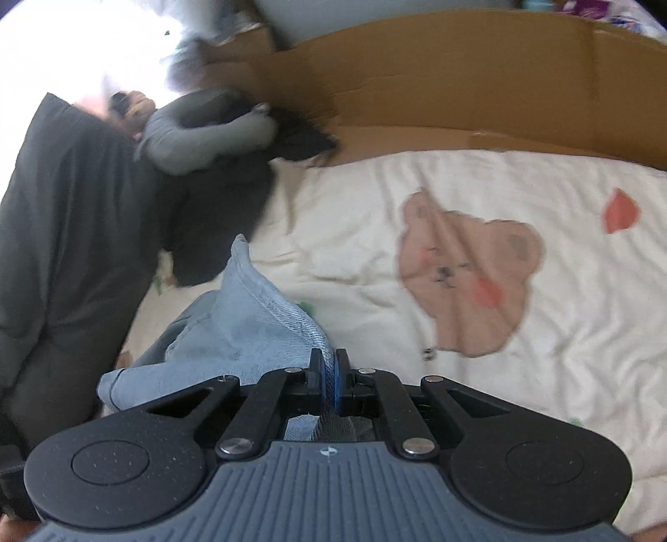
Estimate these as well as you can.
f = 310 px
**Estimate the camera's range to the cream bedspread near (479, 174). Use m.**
0.39 m

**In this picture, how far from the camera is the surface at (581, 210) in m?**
0.29 m

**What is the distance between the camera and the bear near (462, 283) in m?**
0.33 m

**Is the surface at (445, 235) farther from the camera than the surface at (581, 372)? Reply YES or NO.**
YES

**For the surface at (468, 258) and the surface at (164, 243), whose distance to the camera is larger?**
the surface at (164, 243)

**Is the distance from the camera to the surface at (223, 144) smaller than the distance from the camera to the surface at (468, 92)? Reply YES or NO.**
NO

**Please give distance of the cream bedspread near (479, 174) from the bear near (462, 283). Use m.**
0.18 m

